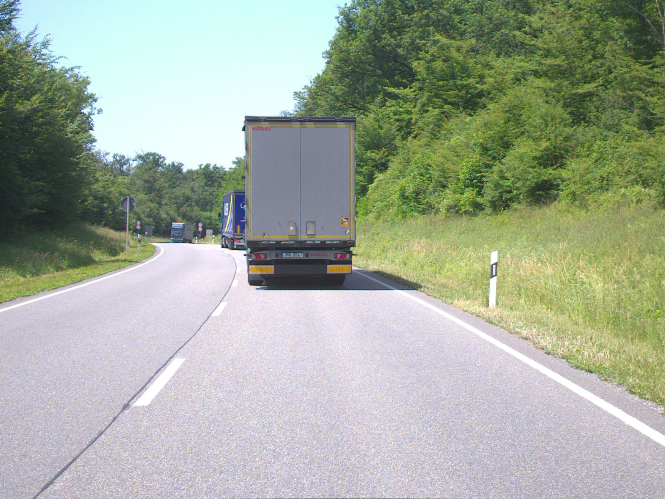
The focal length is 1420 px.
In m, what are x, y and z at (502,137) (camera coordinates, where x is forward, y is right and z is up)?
(67.21, 8.01, 5.25)

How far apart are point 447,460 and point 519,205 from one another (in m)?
55.9

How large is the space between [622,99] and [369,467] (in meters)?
58.1

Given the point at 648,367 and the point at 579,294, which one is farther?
the point at 579,294

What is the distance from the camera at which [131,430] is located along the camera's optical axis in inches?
417

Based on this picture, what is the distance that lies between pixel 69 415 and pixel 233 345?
642 centimetres

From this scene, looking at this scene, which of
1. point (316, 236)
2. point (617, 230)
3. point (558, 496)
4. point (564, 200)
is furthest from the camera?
point (564, 200)

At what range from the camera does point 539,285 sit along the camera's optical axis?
29372mm

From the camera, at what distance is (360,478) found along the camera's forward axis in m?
8.48

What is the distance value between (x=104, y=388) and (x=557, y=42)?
66224 mm

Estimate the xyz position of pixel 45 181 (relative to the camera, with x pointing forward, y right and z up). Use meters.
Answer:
(61.83, -12.45, 2.91)

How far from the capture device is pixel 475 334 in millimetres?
19700

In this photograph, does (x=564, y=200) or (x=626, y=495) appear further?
(x=564, y=200)

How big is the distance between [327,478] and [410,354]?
8.16m

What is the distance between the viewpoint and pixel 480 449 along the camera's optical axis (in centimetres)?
969

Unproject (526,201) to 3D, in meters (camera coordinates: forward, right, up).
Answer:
(63.66, 8.69, 2.16)

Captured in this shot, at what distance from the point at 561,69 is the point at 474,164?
13.5 metres

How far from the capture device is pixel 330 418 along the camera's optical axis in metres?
11.1

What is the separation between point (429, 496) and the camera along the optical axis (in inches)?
313

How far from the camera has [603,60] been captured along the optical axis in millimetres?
77340

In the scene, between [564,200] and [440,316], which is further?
[564,200]

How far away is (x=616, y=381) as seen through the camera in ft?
45.7

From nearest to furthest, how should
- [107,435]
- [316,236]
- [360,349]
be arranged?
[107,435] → [360,349] → [316,236]
